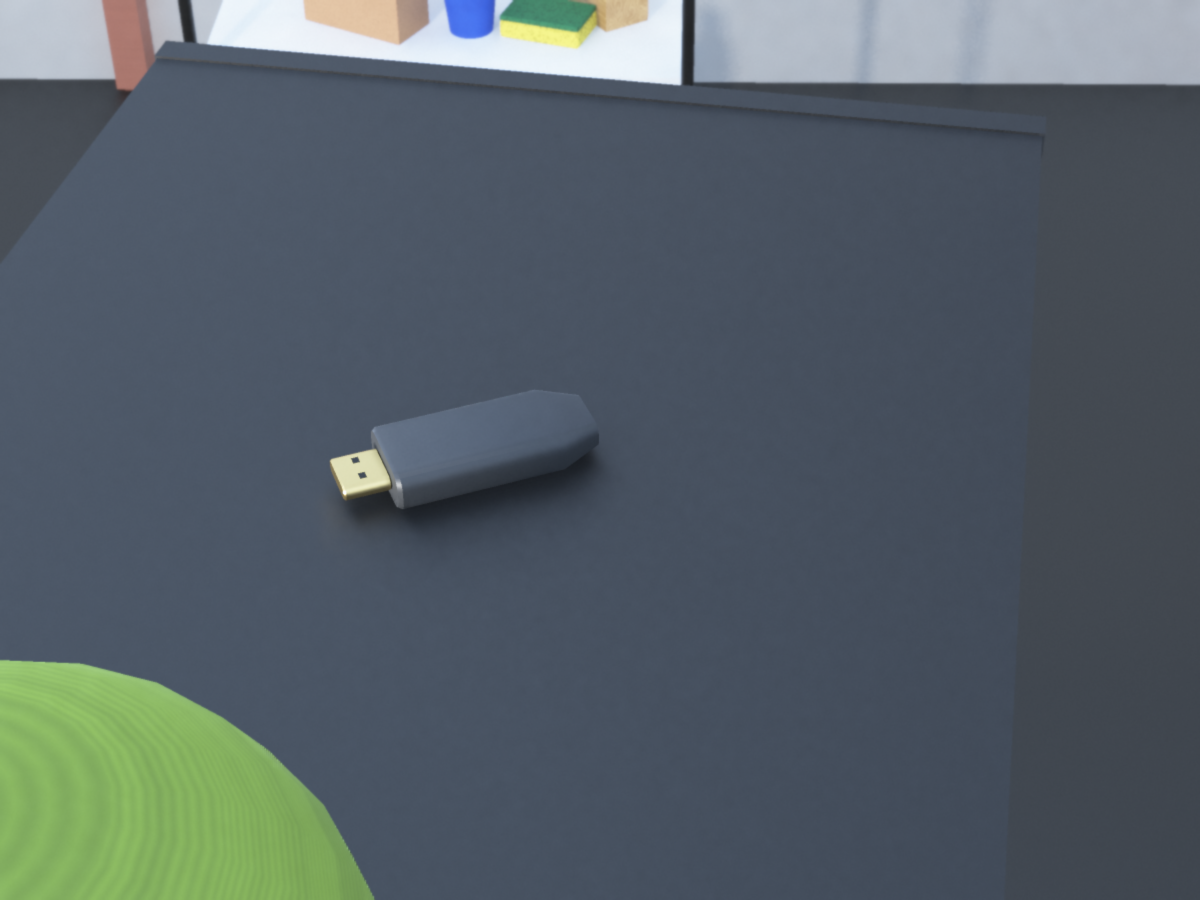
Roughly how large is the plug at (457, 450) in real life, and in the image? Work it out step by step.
Real size ≈ 3.8 cm
Endpoints: (336, 480), (592, 418)
Size in the image = √((592 − 336)² + (480 − 418)²) = 263 px
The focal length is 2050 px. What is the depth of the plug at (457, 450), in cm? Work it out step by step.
Distance from the camera = focal length × real size ÷ size in the image = 2050 × 3.8 ÷ 263 = 29.6 cm
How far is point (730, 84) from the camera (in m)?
3.156
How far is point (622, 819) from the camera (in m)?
0.245
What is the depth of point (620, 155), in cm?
36.6
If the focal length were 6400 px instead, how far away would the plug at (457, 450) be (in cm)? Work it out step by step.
Distance from the camera = focal length × real size ÷ size in the image = 6400 × 3.8 ÷ 263 = 92.5 cm
